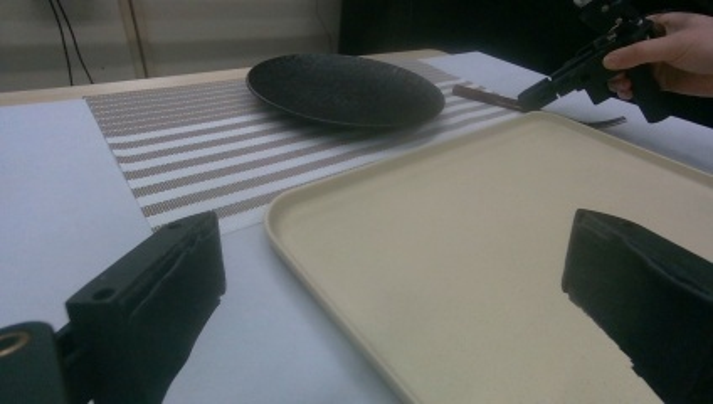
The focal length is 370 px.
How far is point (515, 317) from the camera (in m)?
0.194
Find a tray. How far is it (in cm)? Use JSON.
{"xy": [419, 239], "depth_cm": 23.4}
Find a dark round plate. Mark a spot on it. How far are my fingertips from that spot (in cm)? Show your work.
Where the fingertips would meet: pixel (387, 226), depth: about 11.4 cm
Dark round plate: pixel (333, 88), depth: about 42.0 cm
Ahead = object depth - fingertip depth = 42.0 - 11.4 = 30.6 cm
Right of the fingertips: about -3.6 cm
Down from the fingertips: about -13.8 cm
Straight-line distance = sqrt(ahead^2 + right^2 + down^2) = sqrt(30.6^2 + (-3.6)^2 + (-13.8)^2) = 33.8 cm
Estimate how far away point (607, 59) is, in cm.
36.9
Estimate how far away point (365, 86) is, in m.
0.432
